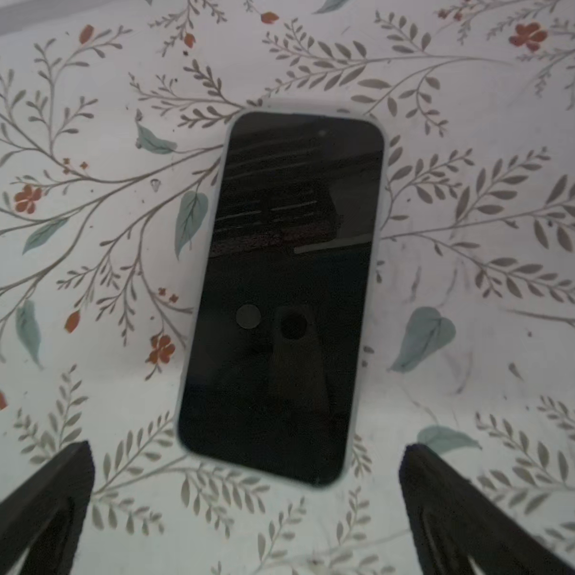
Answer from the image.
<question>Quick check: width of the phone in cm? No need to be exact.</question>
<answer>7 cm</answer>
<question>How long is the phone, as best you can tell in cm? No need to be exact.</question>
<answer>15 cm</answer>
